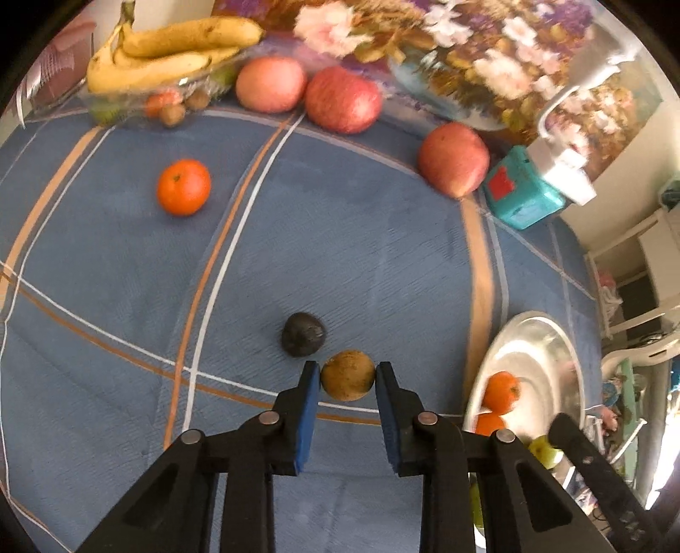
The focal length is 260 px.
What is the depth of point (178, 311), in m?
0.132
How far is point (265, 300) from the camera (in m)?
0.153
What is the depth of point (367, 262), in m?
0.182
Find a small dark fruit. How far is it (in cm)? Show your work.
Pixel: (303, 337)
Edge pixels: (292, 356), (313, 315)
Span in the image = sqrt((313 - 292)^2 + (356 - 315)^2) = 46 px
Physical span: about 2.5 cm
Depth = focal length * physical span / span in the image = 260 * 2.5 / 46 = 14.1 cm
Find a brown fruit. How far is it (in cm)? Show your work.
Pixel: (348, 375)
Edge pixels: (348, 350), (348, 400)
Span in the image = 400 - 350 = 50 px
Physical span: about 2.3 cm
Depth = focal length * physical span / span in the image = 260 * 2.3 / 50 = 12.0 cm
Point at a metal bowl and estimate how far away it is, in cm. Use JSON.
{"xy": [532, 348], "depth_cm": 21.5}
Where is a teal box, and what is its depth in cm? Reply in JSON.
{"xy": [520, 198], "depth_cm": 23.4}
